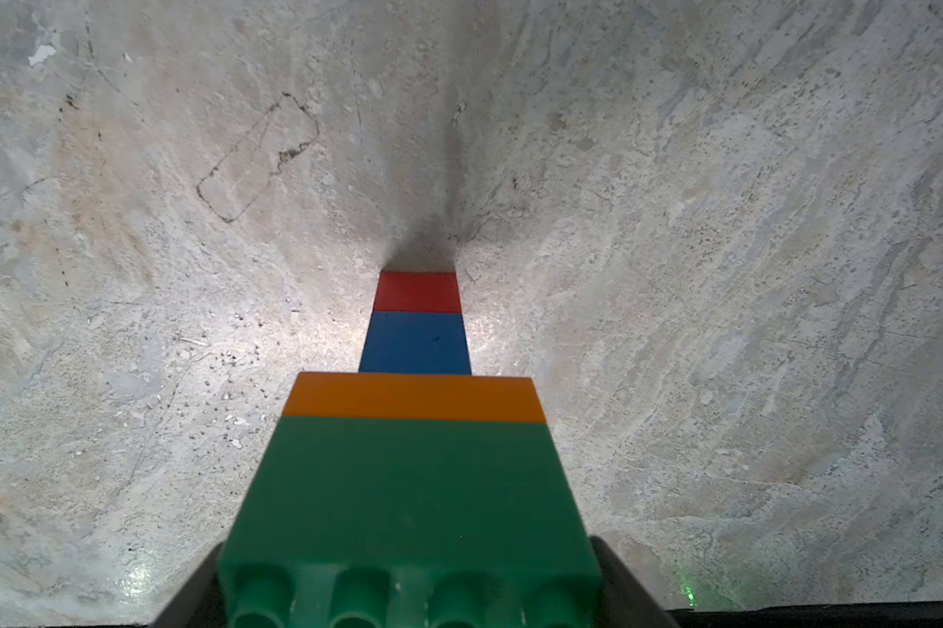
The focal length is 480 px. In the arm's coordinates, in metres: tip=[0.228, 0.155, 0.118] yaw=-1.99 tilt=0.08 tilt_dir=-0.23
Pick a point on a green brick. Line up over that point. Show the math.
Green brick: at (413, 501)
Spot straight below the gripper: (405, 568)
Offset right in the image ~ 0.001 m
Offset up in the image ~ 0.017 m
Image right, in the arm's axes = (cos(yaw), sin(yaw)) = (cos(-1.99), sin(-1.99)) = (-0.407, -0.913)
Image up, in the arm's axes = (-sin(yaw), cos(yaw)) = (0.913, -0.407)
Move = offset right * image right + offset up * image up = 0.001 * (-0.407, -0.913) + 0.017 * (0.913, -0.407) = (0.015, -0.008) m
New position = tip + move = (0.228, 0.155) + (0.015, -0.008) = (0.243, 0.147) m
Distance to move = sqrt(0.015**2 + (-0.008)**2) = 0.017 m
Already lined up (within 0.02 m)? 0.017 < 0.02, so yes
